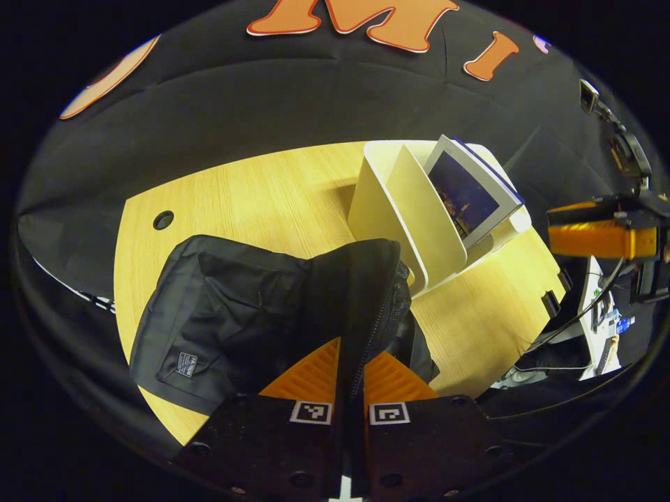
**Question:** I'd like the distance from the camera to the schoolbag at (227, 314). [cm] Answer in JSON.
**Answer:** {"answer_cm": 28.9}

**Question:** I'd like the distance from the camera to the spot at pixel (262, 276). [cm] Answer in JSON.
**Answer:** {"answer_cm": 31.4}

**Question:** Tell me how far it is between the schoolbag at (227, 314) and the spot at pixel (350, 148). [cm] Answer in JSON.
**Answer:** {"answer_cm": 58.2}

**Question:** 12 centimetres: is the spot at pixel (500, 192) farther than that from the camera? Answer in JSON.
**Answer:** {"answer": true}

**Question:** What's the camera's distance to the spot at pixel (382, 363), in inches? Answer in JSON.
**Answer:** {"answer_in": 4.1}

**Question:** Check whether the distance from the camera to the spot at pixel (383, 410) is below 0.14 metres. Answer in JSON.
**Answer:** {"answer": true}

